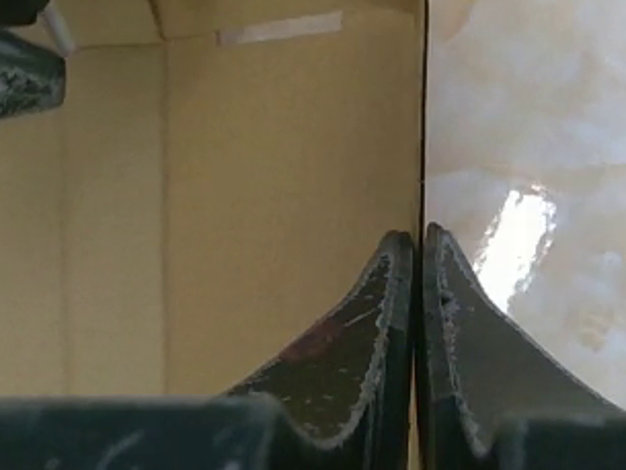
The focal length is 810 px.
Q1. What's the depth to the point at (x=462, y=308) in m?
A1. 0.104

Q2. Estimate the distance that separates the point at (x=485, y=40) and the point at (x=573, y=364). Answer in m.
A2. 0.093

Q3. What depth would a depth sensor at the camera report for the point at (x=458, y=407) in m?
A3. 0.075

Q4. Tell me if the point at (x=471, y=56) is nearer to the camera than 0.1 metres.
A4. No

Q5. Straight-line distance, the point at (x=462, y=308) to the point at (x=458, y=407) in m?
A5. 0.031

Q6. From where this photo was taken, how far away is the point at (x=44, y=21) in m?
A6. 0.206

